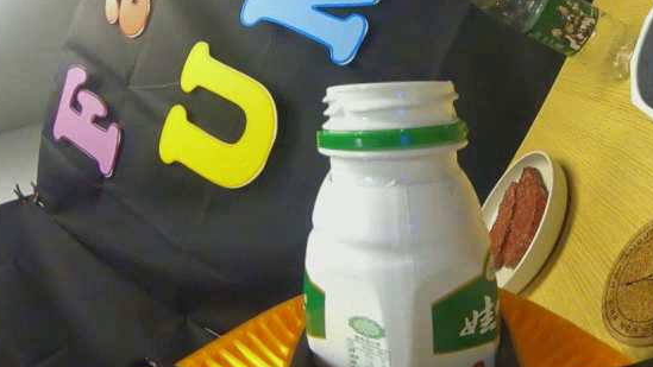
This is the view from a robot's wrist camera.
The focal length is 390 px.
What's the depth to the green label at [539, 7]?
0.251 m

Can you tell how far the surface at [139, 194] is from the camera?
0.991 m

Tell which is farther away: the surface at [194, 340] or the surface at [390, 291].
the surface at [194, 340]

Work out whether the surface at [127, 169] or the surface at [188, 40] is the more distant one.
the surface at [127, 169]

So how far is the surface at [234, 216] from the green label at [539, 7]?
0.804 m

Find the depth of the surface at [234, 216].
0.908 m

